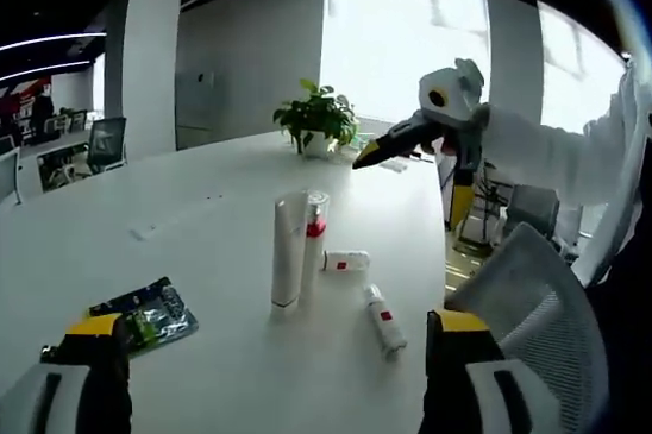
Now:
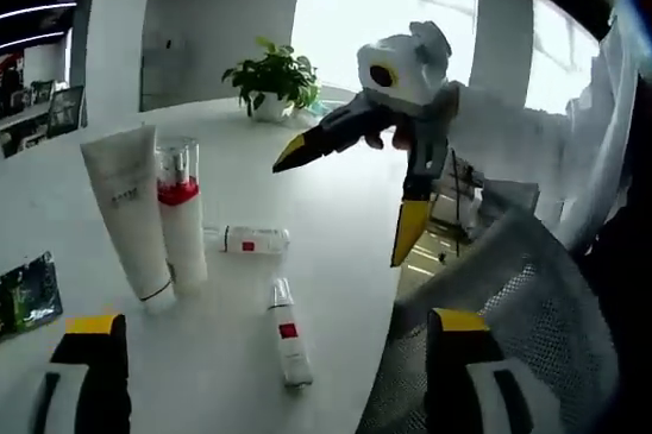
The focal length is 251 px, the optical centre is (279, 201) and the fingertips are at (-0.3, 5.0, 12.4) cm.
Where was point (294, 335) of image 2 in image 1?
[390, 318]
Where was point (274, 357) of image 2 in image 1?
[375, 336]
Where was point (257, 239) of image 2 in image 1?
[349, 260]
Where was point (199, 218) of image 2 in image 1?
[323, 245]
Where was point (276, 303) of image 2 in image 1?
[372, 301]
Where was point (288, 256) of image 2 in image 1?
[370, 271]
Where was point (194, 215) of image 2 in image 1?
[321, 244]
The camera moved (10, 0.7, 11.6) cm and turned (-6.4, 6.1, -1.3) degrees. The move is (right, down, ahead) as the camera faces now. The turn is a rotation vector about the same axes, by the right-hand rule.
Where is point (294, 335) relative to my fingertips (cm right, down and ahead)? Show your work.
Same point in image 1: (390, 318)
Lens distortion: too large to triangulate
Depth by eye ~ 19.9 cm
Right of the camera ~ 1.3 cm
Down from the camera ~ 11.9 cm
Offset = (right, down, depth) - fingertips = (1.3, 11.9, 19.9) - (-0.3, 5.0, 12.4) = (1.6, 6.9, 7.5) cm
Between the fingers? no
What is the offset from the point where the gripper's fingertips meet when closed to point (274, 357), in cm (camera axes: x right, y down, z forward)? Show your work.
Same point in image 1: (375, 336)
Lens distortion: too large to triangulate
Depth by eye ~ 20.3 cm
Right of the camera ~ -0.5 cm
Down from the camera ~ 14.7 cm
Offset = (right, down, depth) - fingertips = (-0.5, 14.7, 20.3) - (-0.3, 5.0, 12.4) = (-0.2, 9.7, 7.9) cm
Between the fingers? no
